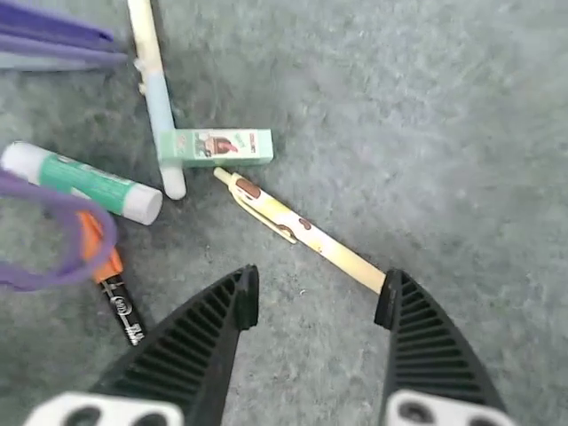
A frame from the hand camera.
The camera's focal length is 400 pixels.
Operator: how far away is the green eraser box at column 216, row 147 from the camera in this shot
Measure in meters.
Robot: 0.215 meters.
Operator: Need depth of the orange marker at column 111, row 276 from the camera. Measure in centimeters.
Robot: 21.2 centimeters.
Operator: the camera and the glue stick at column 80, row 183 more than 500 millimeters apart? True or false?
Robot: False.
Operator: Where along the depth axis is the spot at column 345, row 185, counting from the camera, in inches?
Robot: 9.1 inches.
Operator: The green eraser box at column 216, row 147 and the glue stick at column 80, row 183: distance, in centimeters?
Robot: 7.4 centimeters.
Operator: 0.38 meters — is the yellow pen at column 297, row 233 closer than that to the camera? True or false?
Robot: True.
